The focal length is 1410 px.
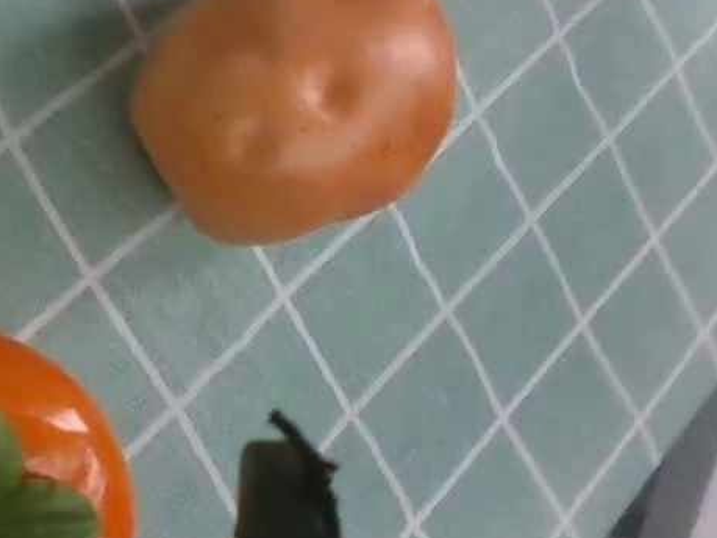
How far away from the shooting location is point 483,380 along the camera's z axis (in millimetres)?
424

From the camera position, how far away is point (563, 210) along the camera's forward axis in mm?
454

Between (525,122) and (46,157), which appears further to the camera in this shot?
(525,122)

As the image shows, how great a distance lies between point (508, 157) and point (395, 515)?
0.380 feet

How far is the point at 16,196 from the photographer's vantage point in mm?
321

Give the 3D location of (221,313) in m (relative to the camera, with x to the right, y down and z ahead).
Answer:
(-0.035, 0.012, 0.360)

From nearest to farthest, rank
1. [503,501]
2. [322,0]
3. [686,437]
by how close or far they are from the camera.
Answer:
[322,0] < [503,501] < [686,437]

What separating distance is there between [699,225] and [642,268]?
0.034 m

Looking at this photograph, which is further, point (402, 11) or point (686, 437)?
point (686, 437)

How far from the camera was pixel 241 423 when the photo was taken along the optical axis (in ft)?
1.188

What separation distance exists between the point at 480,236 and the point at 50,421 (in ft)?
0.638

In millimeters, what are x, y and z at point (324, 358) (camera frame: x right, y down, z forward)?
(-9, 24, 383)

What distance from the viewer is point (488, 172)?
0.433m

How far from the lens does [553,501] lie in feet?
1.441

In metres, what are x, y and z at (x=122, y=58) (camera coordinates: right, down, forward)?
(-0.058, -0.052, 0.345)

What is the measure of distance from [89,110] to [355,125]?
6.7cm

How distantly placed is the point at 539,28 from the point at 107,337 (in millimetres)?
190

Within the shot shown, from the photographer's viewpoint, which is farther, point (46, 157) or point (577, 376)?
point (577, 376)

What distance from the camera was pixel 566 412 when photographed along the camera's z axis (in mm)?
447

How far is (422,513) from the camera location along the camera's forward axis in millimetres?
403

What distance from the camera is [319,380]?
0.381m

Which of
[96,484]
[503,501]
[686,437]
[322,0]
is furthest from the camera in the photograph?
[686,437]

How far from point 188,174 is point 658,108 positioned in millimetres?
224
